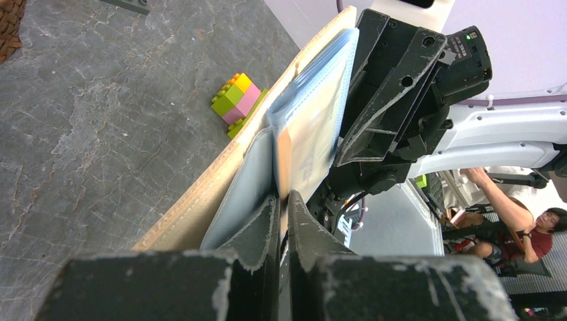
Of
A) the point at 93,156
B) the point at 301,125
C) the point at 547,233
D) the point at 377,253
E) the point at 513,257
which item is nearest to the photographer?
the point at 301,125

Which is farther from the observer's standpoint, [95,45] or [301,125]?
[95,45]

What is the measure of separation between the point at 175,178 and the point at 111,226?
7.7 cm

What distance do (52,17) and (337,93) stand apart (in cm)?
28.8

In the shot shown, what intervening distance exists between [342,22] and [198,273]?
0.13 meters

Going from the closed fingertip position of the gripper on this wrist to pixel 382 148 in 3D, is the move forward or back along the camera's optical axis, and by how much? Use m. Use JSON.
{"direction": "forward", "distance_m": 0.083}

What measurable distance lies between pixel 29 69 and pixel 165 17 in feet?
0.61

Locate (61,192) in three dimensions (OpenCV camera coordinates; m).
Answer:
(-0.175, 0.024, 0.222)

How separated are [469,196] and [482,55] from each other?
1.27 metres

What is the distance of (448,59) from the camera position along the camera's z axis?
0.22 meters

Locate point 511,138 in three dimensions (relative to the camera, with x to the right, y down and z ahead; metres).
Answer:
(0.286, -0.029, 0.366)

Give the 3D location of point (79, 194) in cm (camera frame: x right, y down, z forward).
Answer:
(-16.7, 2.7, 23.0)

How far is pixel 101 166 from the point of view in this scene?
0.25 meters

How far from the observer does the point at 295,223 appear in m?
0.10

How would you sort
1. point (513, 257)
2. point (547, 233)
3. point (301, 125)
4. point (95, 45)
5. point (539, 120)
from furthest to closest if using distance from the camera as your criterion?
point (513, 257) > point (547, 233) > point (539, 120) > point (95, 45) > point (301, 125)

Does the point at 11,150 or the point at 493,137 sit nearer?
the point at 11,150

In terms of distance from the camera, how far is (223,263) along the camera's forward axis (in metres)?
0.04

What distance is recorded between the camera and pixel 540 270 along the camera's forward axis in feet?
10.24

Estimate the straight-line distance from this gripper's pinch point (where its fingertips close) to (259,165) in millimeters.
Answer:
43

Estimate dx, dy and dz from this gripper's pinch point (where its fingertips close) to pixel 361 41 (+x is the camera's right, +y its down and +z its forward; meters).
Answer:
(0.057, -0.108, 0.067)

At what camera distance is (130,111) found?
11.36 inches

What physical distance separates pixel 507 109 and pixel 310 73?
0.34 m

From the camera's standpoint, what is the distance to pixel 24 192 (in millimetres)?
206

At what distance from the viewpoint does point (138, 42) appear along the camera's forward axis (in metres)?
0.33

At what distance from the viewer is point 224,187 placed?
10.0 centimetres

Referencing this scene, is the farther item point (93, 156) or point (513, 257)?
point (513, 257)

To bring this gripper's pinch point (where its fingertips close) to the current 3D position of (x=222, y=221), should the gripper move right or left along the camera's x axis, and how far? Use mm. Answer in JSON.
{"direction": "left", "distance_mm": 21}
